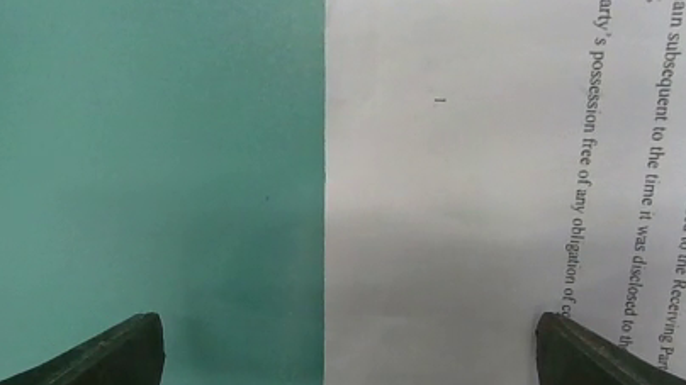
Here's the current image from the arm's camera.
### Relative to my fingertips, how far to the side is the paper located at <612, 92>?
About 52 mm to the right, I think.

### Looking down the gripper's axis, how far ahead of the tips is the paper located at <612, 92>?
The paper located at <612, 92> is 26 mm ahead.

